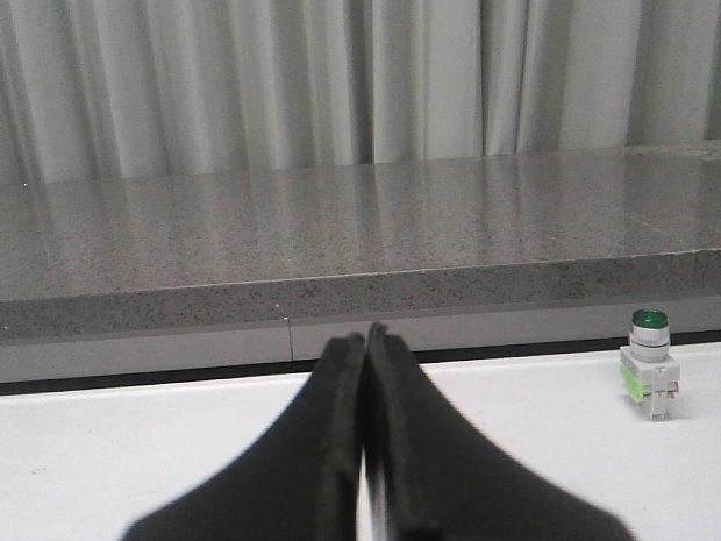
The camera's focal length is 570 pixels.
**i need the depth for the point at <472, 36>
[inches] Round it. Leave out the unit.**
41

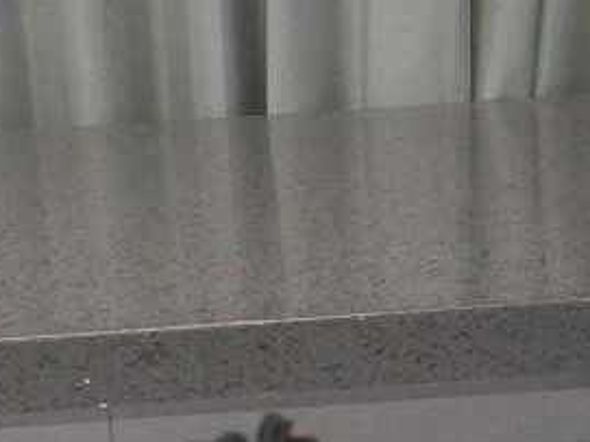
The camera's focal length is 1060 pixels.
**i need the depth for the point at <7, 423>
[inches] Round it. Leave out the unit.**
21

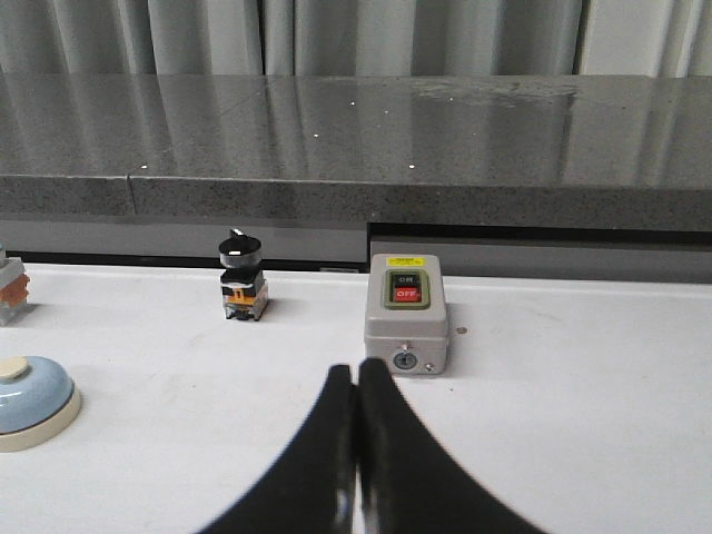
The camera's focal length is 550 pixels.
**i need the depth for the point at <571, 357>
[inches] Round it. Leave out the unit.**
16

